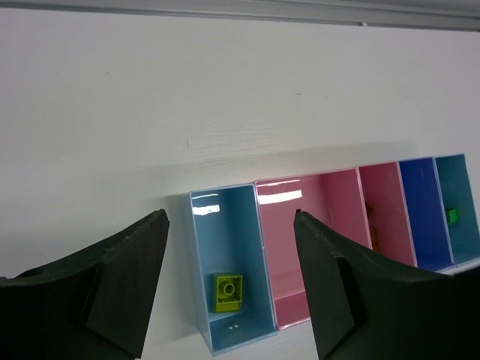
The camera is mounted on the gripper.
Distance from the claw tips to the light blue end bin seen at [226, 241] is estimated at 9.4 inches.
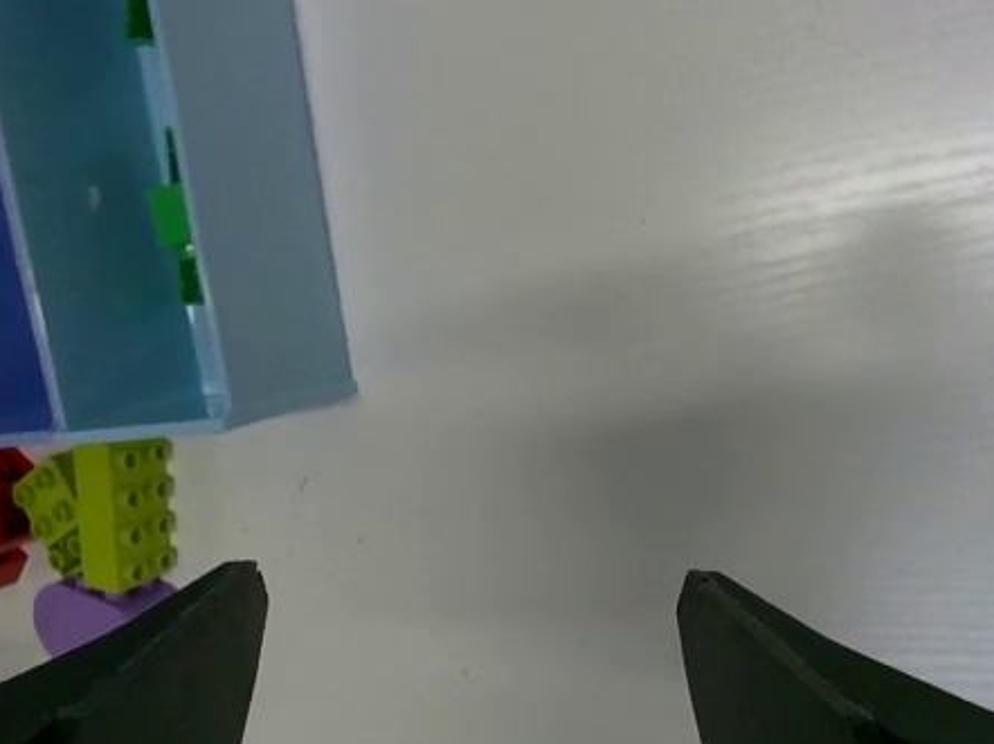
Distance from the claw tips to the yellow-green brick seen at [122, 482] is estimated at 9.8 inches.
